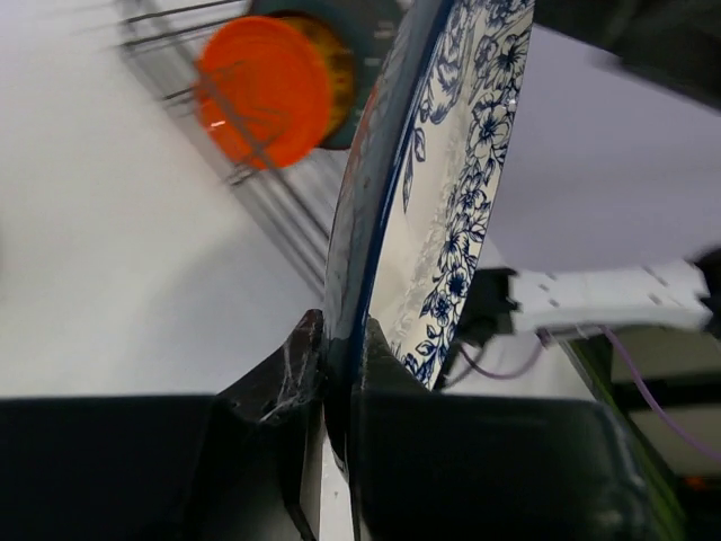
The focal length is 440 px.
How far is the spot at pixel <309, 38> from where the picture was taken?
441 mm
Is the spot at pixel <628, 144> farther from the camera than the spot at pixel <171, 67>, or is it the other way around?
The spot at pixel <628, 144>
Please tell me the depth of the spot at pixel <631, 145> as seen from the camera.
653 mm
